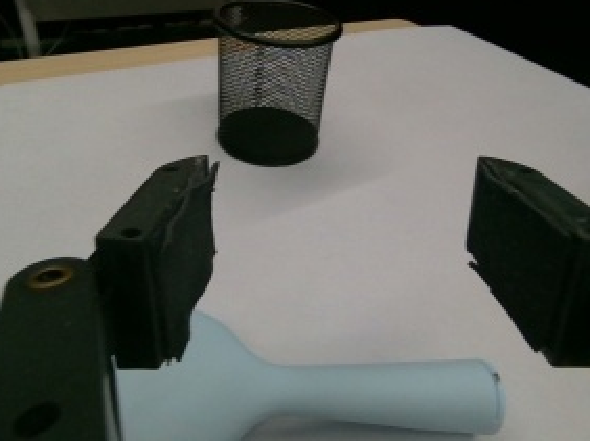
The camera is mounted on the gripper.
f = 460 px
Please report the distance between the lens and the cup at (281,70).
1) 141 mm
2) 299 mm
2
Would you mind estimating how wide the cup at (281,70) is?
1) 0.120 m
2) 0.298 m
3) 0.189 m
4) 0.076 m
4
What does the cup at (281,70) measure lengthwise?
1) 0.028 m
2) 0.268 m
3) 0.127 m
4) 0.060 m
3
